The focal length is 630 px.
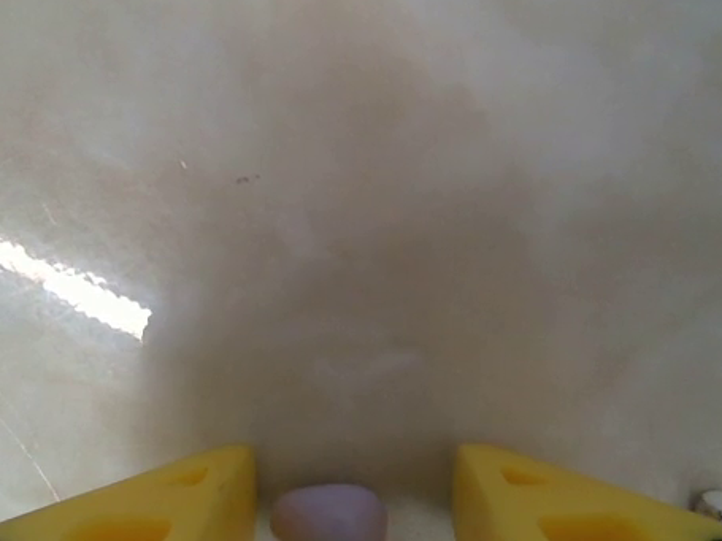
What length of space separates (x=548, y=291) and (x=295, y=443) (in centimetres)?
4.2

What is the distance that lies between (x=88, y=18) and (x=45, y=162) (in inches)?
0.77

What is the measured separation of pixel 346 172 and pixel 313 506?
0.047 metres

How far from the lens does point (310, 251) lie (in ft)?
0.277

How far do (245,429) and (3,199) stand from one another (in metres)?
0.046

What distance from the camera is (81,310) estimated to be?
0.087m

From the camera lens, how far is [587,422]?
9.2 centimetres

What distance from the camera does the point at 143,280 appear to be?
8.6cm

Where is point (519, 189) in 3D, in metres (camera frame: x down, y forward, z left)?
(-0.011, 0.082, -0.021)

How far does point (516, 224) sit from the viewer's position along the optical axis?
8.3cm

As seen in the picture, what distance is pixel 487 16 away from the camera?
0.076 metres

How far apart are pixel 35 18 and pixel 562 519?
0.087 meters

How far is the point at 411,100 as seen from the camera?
3.10 inches

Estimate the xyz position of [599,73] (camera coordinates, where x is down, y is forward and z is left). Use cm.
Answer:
(-2.5, 7.8, -3.0)

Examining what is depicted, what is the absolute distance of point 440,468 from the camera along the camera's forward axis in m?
0.094

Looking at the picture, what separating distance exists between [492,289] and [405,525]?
40mm

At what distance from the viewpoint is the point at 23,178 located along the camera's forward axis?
0.082m

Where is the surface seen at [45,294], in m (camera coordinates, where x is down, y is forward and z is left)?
(0.003, 0.086, 0.044)
